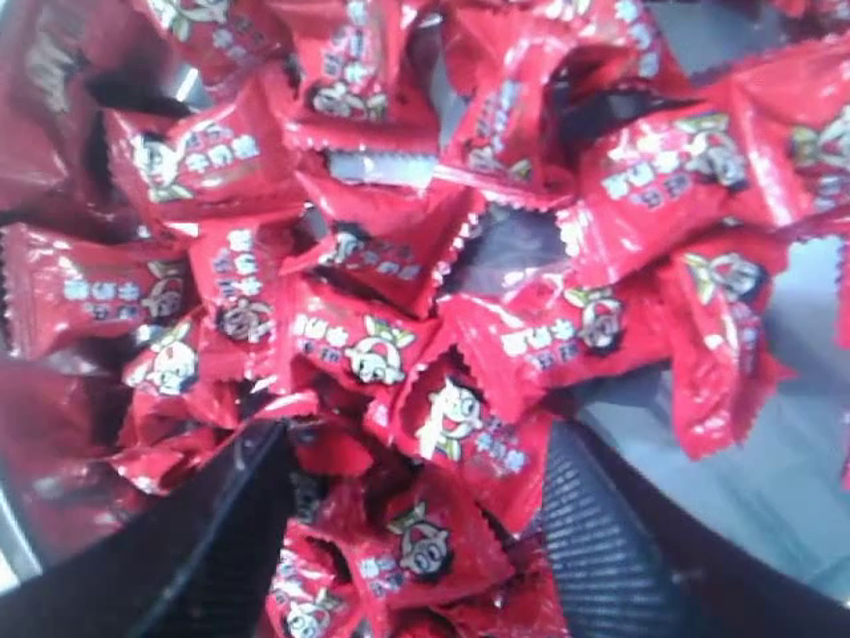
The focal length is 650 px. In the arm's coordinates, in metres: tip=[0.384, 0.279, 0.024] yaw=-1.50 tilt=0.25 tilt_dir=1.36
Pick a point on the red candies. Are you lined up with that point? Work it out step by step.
Red candies: pixel (384, 352)
Going straight down, the gripper lands at: (437, 429)
Gap right in the picture ≈ -0.011 m
Gap up in the picture ≈ 0.016 m
Picture right, in the arm's axes = (cos(yaw), sin(yaw)) = (cos(-1.50), sin(-1.50)) = (0.071, -0.997)
Picture up, in the arm's axes = (-sin(yaw), cos(yaw)) = (0.997, 0.071)
Move = gap right * picture right + gap up * picture up = -0.011 * (0.071, -0.997) + 0.016 * (0.997, 0.071) = (0.015, 0.012) m
New position = tip + move = (0.384, 0.279) + (0.015, 0.012) = (0.399, 0.291) m
Length of the move = sqrt(0.015^2 + 0.012^2) = 0.019 m
Lined up (within 0.02 m)? 0.019 < 0.02, so yes
